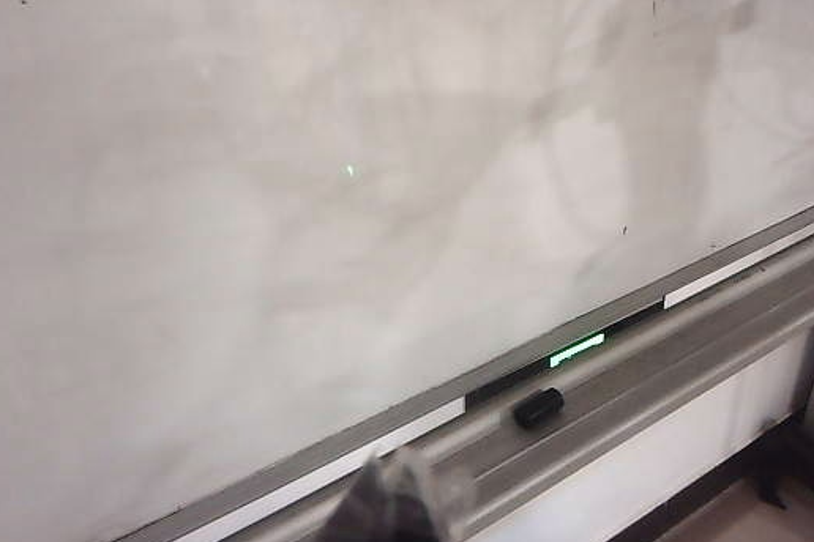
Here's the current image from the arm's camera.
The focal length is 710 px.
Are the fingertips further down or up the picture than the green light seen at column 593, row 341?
In the picture, the fingertips appear further down.
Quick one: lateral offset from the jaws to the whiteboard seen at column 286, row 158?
That's 0.066 m to the left.
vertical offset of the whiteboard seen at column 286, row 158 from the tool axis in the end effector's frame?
The gripper should go 0.057 m down.
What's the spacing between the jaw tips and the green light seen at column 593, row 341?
I'd put it at 0.441 m.
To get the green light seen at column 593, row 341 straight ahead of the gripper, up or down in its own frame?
It's down.
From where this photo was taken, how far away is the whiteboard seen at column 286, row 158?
It's roughly 0.316 m from the lens.
